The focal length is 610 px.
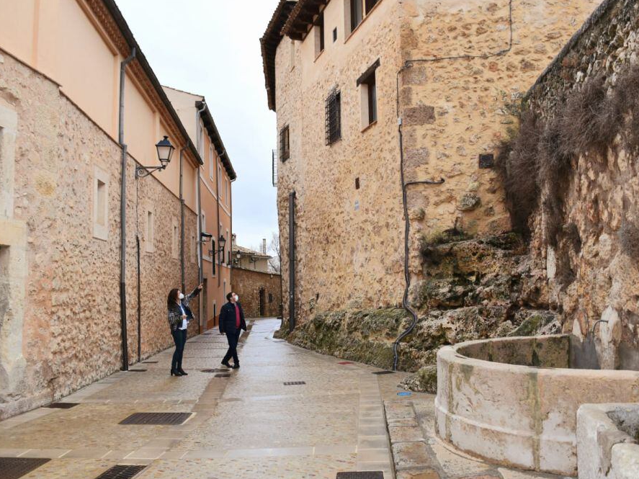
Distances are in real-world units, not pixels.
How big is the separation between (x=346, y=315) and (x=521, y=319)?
164 inches

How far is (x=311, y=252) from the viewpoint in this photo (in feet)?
48.7

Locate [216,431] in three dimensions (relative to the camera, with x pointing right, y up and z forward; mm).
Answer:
(-933, -1744, 5550)

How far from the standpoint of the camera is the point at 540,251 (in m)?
8.15

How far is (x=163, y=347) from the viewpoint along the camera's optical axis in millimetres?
13877

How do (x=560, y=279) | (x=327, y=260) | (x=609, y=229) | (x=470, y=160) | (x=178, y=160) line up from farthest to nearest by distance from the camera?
(x=178, y=160), (x=327, y=260), (x=470, y=160), (x=560, y=279), (x=609, y=229)

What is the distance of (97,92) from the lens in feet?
30.5

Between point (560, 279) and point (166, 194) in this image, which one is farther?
point (166, 194)

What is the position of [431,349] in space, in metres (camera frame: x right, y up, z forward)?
(1.67, -1.65, 9.07)

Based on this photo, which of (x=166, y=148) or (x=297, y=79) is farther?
(x=297, y=79)

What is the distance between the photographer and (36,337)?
6750 mm

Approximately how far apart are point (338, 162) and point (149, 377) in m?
6.09

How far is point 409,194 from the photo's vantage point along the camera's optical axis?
33.5 ft

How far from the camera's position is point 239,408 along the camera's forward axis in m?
6.69

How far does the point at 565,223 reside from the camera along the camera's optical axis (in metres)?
6.09

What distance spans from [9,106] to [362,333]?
6.73m

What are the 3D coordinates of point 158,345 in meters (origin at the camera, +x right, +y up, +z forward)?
(-3.49, -2.30, 13.31)

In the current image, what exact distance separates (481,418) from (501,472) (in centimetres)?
37

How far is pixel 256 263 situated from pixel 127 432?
3934 cm

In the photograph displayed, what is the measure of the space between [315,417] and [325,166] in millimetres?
8406

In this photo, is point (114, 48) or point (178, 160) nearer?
point (114, 48)

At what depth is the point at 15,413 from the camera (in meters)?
6.29

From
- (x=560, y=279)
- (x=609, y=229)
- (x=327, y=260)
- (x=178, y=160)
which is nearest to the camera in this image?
(x=609, y=229)
